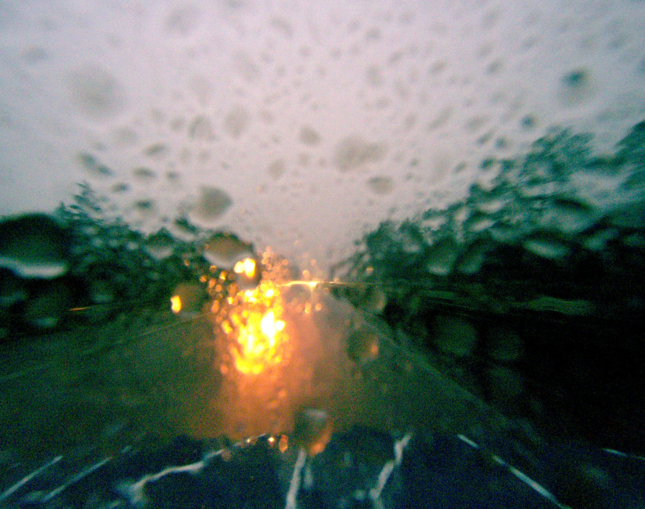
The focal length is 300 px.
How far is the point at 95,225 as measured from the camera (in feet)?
218

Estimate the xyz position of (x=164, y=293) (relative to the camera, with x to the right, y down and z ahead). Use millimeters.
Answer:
(-24167, 5926, 44276)

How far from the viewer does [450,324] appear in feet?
32.4

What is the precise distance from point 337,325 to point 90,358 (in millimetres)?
7368

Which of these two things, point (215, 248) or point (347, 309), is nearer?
point (347, 309)

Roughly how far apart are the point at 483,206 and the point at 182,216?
180ft

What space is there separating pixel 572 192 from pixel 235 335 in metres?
47.3

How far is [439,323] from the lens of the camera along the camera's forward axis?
10.2 m

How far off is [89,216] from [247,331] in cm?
7585

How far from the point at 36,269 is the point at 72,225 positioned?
167ft

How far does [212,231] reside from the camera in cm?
5282

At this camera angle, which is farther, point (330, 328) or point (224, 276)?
point (224, 276)

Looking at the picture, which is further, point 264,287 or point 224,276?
point 224,276

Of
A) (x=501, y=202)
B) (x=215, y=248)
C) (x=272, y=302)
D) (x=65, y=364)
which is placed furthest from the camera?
(x=215, y=248)

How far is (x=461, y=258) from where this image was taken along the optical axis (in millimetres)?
66634

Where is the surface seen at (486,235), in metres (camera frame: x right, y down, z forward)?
(31.33, -3.39, 59.70)

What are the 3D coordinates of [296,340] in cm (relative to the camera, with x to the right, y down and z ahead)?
(-75, 243, 816)

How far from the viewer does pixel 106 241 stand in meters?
67.4

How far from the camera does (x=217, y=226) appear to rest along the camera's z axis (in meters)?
54.9

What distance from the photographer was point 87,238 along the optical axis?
6517 centimetres

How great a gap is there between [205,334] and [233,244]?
4524cm

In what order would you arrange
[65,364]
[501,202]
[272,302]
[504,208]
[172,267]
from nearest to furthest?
[65,364], [272,302], [504,208], [501,202], [172,267]

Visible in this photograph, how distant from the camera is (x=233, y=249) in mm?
56400
